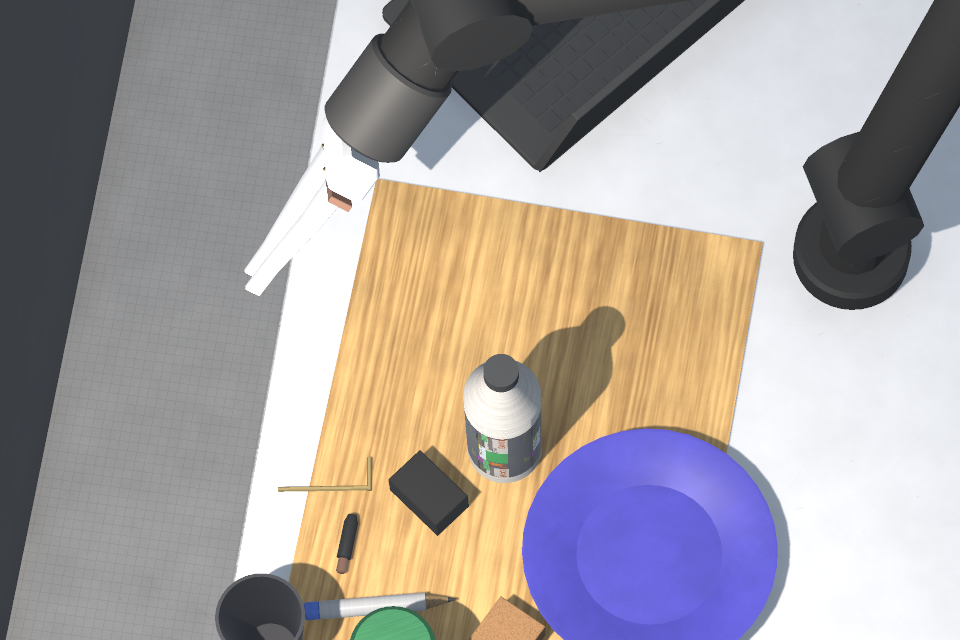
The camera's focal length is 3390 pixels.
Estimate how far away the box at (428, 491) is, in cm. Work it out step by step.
Real size ≈ 6.6 cm
Edge pixels: (402, 466), (455, 518)
Apparent size = √((455 - 402)² + (518 - 466)²) = 74 px
Distance = focal length · real size / apparent size = 3390 · 6.6 / 74 = 302.4 cm
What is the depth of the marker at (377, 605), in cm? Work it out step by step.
Real size ≈ 13.1 cm
Edge pixels: (305, 611), (454, 599)
Apparent size = √((454 - 305)² + (611 - 599)²) = 149 px
Distance = focal length · real size / apparent size = 3390 · 13.1 / 149 = 298.0 cm
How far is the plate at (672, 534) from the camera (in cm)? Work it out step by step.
Real size ≈ 22.2 cm
Edge pixels: (523, 534), (775, 534)
Apparent size = 775 - 523 = 252 px
Distance = focal length · real size / apparent size = 3390 · 22.2 / 252 = 298.6 cm
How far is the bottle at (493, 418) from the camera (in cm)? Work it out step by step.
Real size ≈ 6.5 cm
Edge pixels: (465, 420), (541, 416)
Apparent size = √((541 - 465)² + (420 - 416)²) = 76 px
Distance = focal length · real size / apparent size = 3390 · 6.5 / 76 = 289.9 cm
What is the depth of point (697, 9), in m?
2.970
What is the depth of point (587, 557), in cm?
299.9
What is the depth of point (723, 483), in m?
3.012
